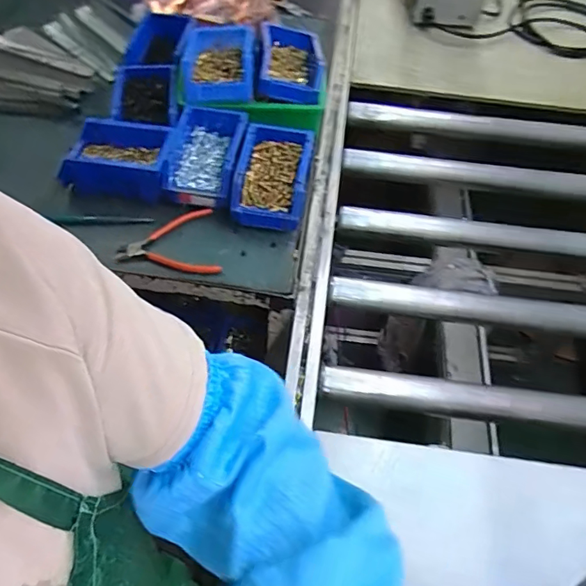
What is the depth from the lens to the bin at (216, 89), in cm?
80.2
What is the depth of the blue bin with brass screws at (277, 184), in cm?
73.7
